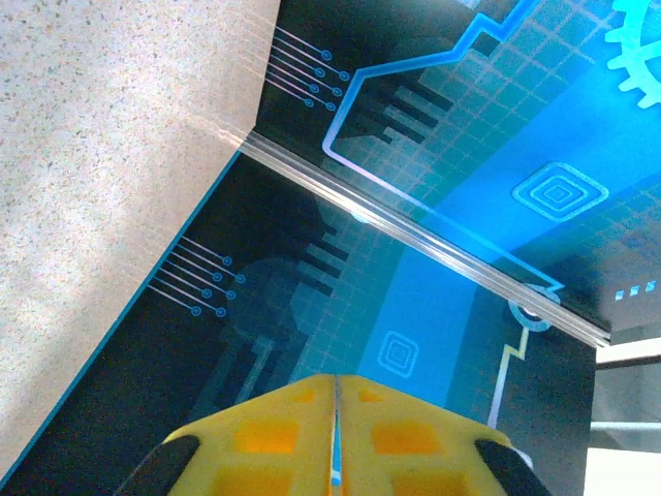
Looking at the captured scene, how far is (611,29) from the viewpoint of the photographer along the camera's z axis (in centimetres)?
47.0

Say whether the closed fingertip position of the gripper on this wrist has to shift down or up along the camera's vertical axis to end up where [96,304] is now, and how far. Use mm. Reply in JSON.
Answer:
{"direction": "down", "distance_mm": 38}

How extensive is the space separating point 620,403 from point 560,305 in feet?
1.088

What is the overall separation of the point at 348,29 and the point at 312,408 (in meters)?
0.629

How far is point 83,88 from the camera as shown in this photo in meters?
0.277

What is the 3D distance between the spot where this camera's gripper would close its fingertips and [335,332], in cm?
70.9

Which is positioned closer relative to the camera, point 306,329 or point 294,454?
point 294,454

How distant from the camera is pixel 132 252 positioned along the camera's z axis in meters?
0.537

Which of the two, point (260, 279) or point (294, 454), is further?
point (260, 279)

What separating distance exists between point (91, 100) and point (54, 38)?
0.063m

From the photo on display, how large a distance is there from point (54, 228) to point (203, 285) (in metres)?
0.425

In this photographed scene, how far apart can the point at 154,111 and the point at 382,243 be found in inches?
23.73

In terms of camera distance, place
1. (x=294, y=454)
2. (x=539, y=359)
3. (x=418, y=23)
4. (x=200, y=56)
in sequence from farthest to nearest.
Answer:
1. (x=539, y=359)
2. (x=418, y=23)
3. (x=200, y=56)
4. (x=294, y=454)

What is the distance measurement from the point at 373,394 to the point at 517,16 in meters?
0.568

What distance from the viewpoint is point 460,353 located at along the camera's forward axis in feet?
2.814

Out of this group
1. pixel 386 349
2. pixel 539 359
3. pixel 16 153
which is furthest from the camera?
pixel 539 359

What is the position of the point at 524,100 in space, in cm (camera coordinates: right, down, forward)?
(28.3, -21.4, 58.2)

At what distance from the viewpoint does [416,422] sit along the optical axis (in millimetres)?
69

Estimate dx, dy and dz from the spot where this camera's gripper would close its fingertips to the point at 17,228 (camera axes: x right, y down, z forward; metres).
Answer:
(-0.228, -0.048, 0.195)

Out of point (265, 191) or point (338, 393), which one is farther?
point (265, 191)

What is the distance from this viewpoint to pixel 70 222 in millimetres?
352

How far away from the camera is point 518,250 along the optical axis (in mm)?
861

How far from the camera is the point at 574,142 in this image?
1.984 ft

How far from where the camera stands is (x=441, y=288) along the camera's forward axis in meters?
0.908

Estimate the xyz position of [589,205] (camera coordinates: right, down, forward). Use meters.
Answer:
(0.450, -0.074, 0.692)

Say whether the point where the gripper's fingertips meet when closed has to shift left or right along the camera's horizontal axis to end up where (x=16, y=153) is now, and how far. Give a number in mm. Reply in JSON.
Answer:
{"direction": "left", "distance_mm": 199}

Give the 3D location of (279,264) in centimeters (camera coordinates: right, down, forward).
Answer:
(-10.3, 3.3, 81.1)
